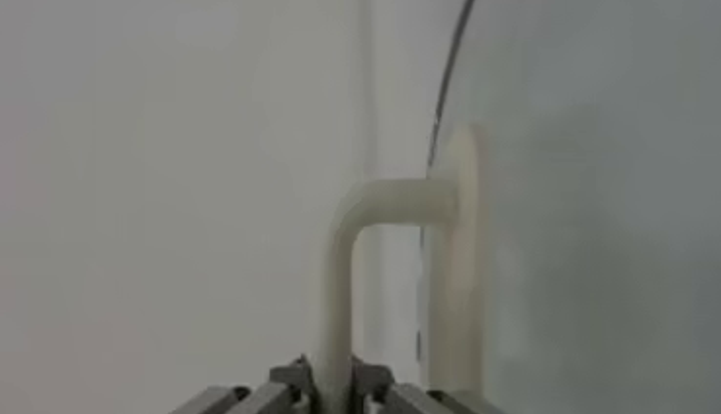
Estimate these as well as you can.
Question: Judging from the image, how far is the surface at column 331, row 151 from the surface at column 391, row 73 (millimetres)?
Answer: 80

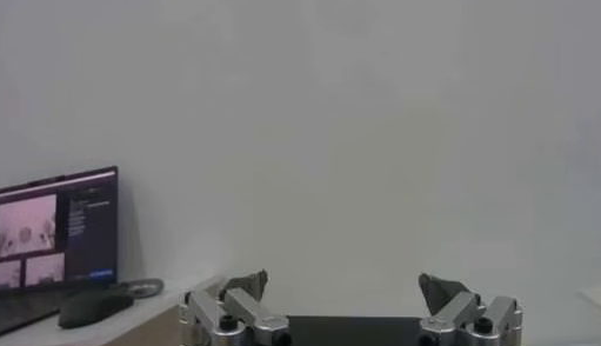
Question: Judging from the image, how far is the surface at column 127, row 10 from the surface at column 120, row 57 (millimetres)?
Answer: 98

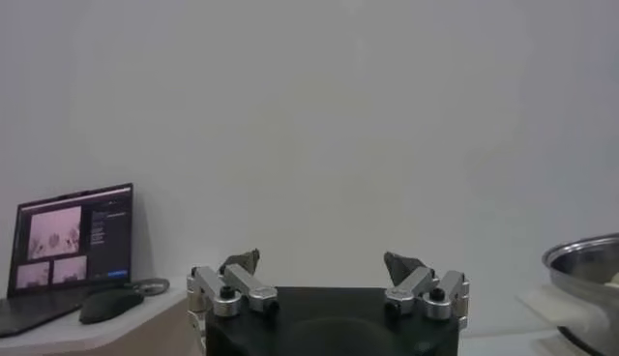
Question: Judging from the image, how far is the surface at column 396, row 240 from the surface at column 124, row 60 (millimetres)?
Answer: 808

